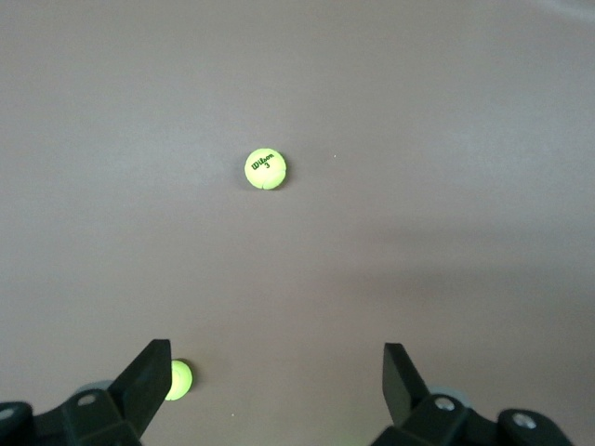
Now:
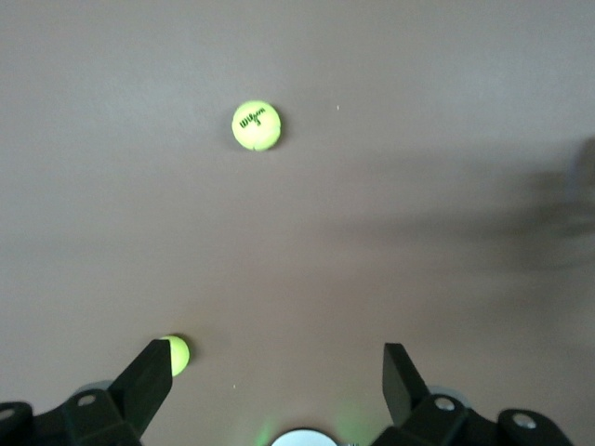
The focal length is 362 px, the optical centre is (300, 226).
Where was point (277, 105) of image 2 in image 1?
[283, 152]
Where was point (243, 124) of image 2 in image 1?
[254, 167]
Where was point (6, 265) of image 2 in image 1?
[29, 289]
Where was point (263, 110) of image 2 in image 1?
[272, 155]
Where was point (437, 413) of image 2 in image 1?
on the gripper
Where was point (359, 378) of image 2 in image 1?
[354, 408]
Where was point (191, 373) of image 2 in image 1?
[192, 400]
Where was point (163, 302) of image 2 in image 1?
[171, 327]
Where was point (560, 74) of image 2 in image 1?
[520, 133]
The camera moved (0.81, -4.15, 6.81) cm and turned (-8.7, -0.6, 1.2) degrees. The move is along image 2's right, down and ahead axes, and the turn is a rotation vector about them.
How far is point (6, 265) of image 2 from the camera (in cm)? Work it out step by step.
Same point in image 1: (29, 289)
Lens distortion: small
Without the rotation = (29, 289) rotated by (8.7, 0.6, -1.2) degrees = (40, 239)
Disparity in x = 40 - 6 = 34 px
Pixels from centre = 40 - 300 = -260 px
Depth = (focal length * move right - pixels from centre * move ahead) / disparity = (362 * 0.81 - (-260) * 6.81) / 34 = (293.22 - (-1770.6)) / 34 = 2063.82 / 34 = 60.7 cm
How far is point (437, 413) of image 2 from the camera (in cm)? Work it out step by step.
Same point in image 1: it moves with the camera, so can't triangulate
Estimated depth ≈ 10.3 cm
